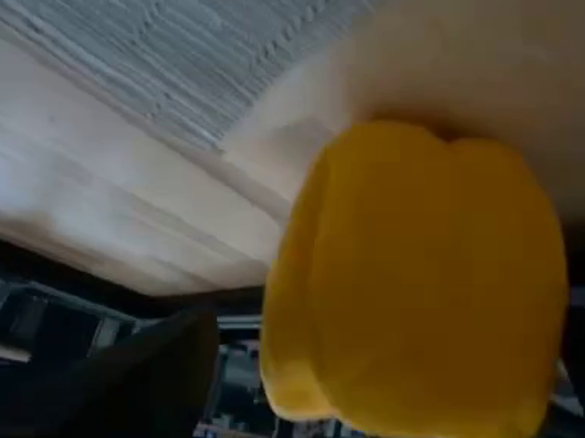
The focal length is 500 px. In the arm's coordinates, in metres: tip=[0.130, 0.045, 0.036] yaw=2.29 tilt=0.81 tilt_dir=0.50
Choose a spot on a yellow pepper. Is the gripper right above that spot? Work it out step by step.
Yellow pepper: at (413, 289)
Going straight down, the gripper lands at: (400, 332)
Offset right in the image ≈ 0.001 m
Offset up in the image ≈ 0.010 m
Image right, in the arm's axes = (cos(yaw), sin(yaw)) = (cos(2.29), sin(2.29)) = (-0.659, 0.752)
Image up, in the arm's axes = (-sin(yaw), cos(yaw)) = (-0.752, -0.659)
Move = offset right × image right + offset up × image up = 0.001 × (-0.659, 0.752) + 0.010 × (-0.752, -0.659) = (-0.008, -0.006) m
New position = tip + move = (0.130, 0.045) + (-0.008, -0.006) = (0.122, 0.039) m
Distance to move = √((-0.008)² + (-0.006)²) = 0.010 m
Lined up (within 0.02 m)? 0.010 < 0.02, so yes
